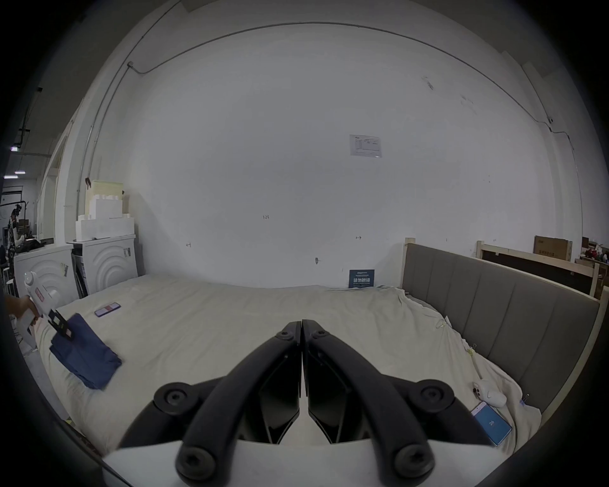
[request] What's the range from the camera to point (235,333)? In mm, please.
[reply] 601
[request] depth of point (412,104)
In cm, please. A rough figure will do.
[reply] 100
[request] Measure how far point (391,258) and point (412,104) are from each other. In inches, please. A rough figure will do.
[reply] 51
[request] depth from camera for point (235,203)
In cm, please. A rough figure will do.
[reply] 116
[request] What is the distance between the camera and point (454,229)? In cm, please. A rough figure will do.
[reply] 111
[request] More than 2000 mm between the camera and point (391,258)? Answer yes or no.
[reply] no
